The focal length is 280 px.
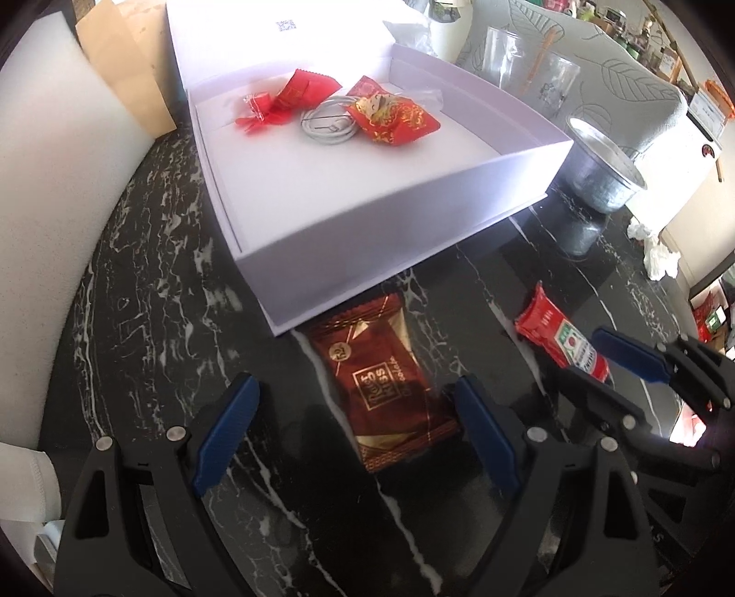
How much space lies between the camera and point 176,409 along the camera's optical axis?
0.360ft

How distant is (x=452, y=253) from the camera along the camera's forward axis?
0.15 meters

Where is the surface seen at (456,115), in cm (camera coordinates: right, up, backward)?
(9.4, 16.9, -21.6)

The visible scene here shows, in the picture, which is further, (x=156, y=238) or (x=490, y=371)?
(x=156, y=238)

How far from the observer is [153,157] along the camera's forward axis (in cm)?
20.6

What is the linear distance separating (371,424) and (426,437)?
0.078ft

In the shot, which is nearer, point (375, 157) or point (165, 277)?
point (165, 277)

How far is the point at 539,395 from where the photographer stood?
0.380ft

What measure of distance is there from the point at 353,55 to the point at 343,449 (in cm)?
33.0

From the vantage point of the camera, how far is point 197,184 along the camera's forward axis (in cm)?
18.0

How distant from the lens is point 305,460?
10.4cm

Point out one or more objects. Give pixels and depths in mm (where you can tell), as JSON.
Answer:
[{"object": "dark red chocolate packet", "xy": [388, 381], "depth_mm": 109}, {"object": "coiled white cable", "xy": [327, 126]}, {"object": "white foam board", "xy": [50, 183]}, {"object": "white open box", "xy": [367, 239], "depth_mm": 108}]

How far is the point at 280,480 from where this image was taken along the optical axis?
9.9 centimetres

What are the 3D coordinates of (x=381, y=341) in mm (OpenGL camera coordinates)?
(10, -20, -117)

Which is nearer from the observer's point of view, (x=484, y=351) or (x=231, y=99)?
(x=484, y=351)

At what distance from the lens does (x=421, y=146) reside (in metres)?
0.20

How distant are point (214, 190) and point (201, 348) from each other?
77 millimetres

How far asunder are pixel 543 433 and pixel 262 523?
0.12m
